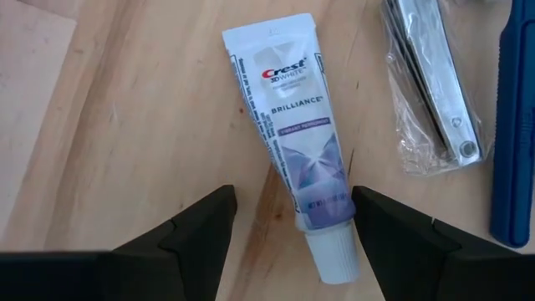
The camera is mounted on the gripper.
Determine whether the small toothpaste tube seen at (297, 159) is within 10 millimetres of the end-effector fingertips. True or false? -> false
